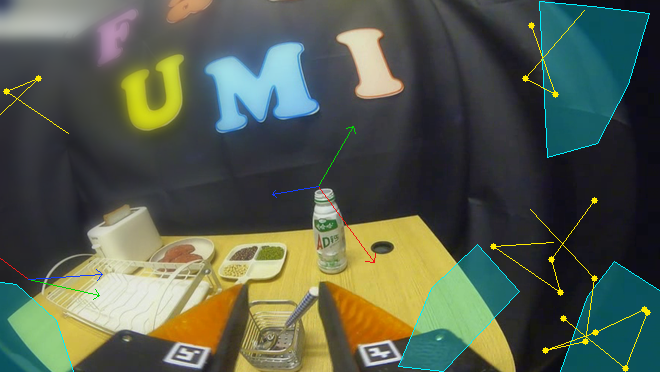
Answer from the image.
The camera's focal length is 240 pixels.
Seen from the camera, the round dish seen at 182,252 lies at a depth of 584 millimetres.
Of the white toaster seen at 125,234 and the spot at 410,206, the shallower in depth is the white toaster seen at 125,234.
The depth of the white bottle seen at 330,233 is 459 millimetres.
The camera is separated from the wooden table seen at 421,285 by 414 millimetres.
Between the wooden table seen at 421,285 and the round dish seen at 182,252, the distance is 630 millimetres.
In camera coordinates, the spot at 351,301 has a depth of 116 millimetres.
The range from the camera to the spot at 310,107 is 747 millimetres.
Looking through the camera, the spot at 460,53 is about 613 millimetres away.
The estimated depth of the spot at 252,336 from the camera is 272 millimetres.
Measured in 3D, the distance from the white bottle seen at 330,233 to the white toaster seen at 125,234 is 558 millimetres.
